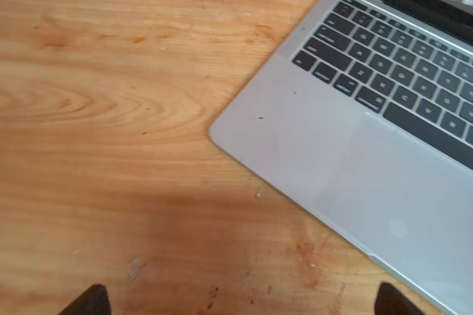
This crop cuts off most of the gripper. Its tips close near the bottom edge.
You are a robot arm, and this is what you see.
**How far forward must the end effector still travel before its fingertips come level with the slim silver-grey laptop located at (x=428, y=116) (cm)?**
13.1 centimetres

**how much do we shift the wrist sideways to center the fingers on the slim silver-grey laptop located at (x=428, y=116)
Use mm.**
right: 145 millimetres

